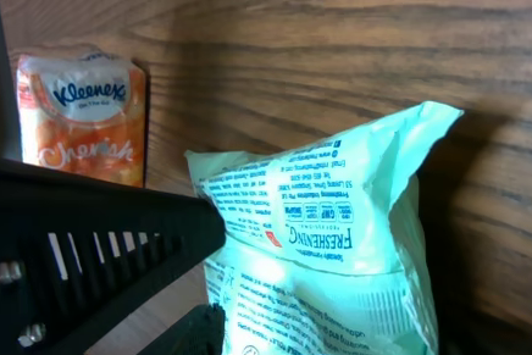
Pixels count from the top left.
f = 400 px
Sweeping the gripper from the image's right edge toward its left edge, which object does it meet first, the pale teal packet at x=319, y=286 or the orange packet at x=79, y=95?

the pale teal packet

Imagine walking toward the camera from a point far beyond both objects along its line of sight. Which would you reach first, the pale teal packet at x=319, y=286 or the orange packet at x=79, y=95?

the orange packet

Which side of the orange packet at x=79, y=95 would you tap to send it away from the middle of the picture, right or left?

right

